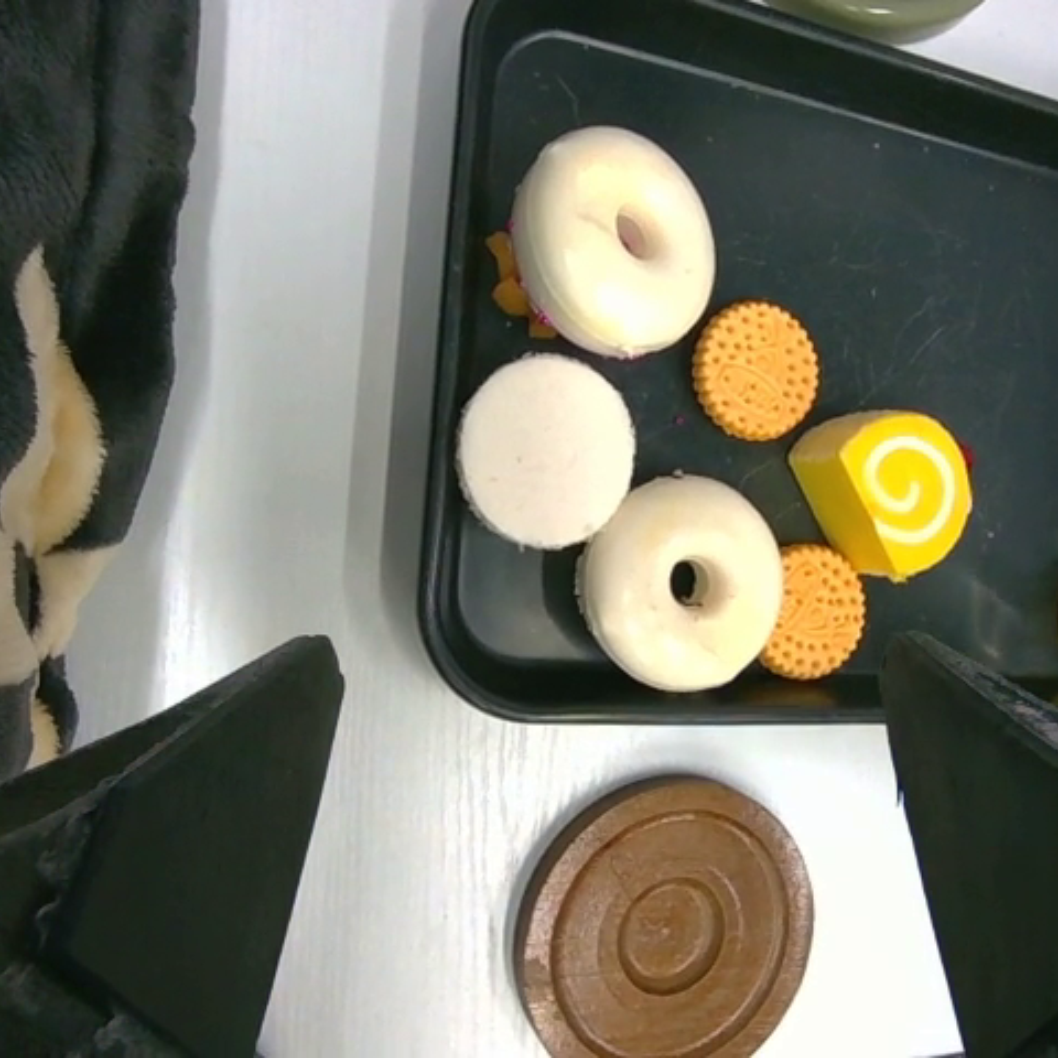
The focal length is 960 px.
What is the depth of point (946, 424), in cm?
37.7
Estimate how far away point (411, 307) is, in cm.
30.0
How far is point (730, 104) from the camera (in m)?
0.341
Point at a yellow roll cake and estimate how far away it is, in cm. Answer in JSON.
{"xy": [884, 492], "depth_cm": 32.5}
